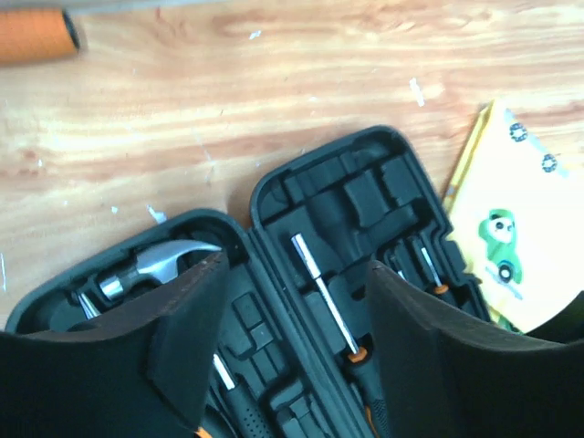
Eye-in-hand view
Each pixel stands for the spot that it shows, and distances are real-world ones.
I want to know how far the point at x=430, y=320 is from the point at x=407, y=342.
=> About 1.5 cm.
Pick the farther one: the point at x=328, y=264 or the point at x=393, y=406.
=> The point at x=328, y=264.
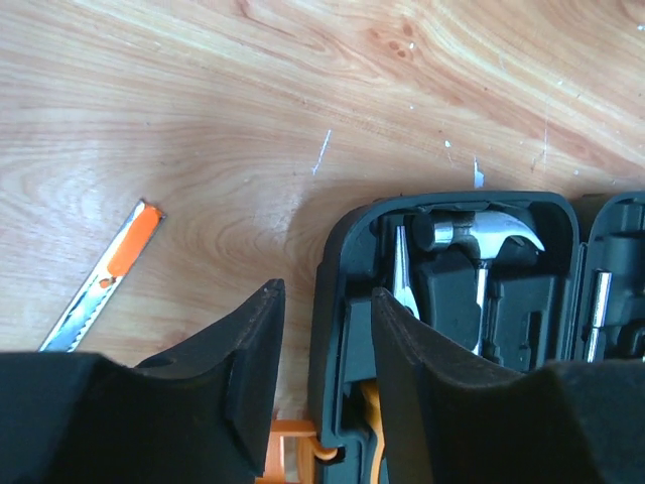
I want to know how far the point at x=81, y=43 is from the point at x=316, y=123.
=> About 9.2 cm.
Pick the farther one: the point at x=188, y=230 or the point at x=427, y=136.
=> The point at x=427, y=136.
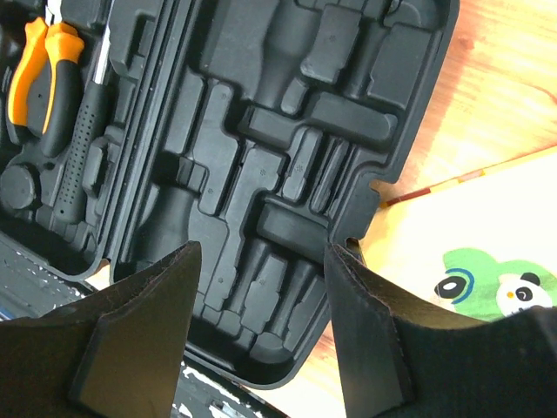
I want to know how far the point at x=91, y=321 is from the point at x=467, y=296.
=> About 19.2 cm.
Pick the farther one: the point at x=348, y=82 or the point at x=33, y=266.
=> The point at x=33, y=266.
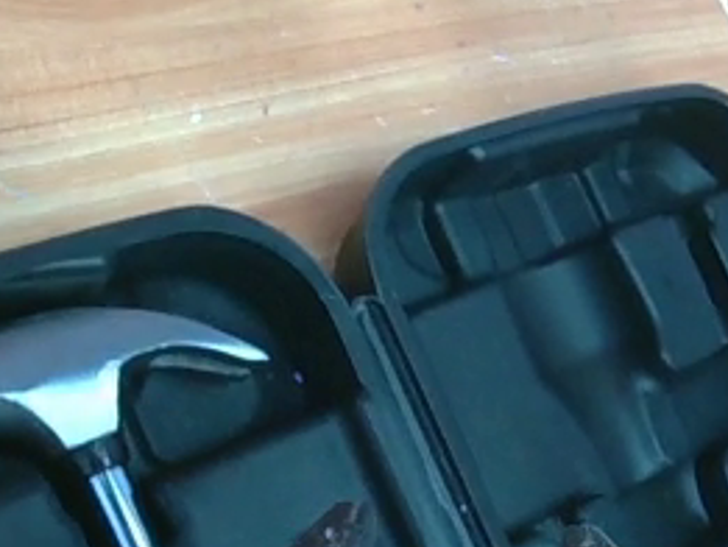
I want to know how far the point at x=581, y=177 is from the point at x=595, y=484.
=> About 8.5 cm.
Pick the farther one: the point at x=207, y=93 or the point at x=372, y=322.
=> The point at x=207, y=93.
